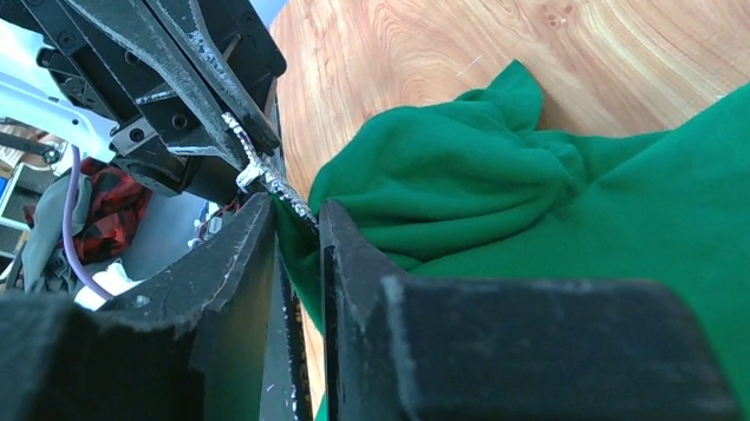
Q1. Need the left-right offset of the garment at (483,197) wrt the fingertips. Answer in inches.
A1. right: 3.0 inches

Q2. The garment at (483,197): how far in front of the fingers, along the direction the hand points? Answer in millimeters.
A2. 40 millimeters

